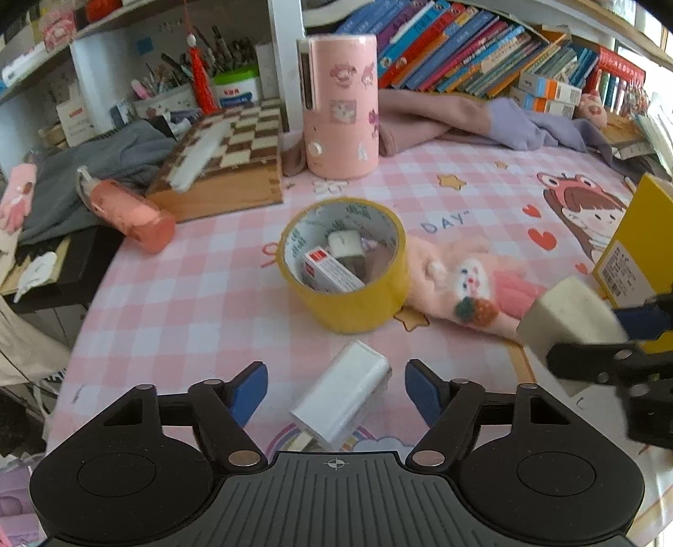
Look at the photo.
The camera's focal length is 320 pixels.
the yellow tape roll seen at 363,310 grip opening - 7.8 centimeters
front-most of the pink bottle seen at 337,67, the yellow tape roll seen at 363,310 - The yellow tape roll
sensor-to-wooden chessboard seen at 242,175 distance - 28.3 centimeters
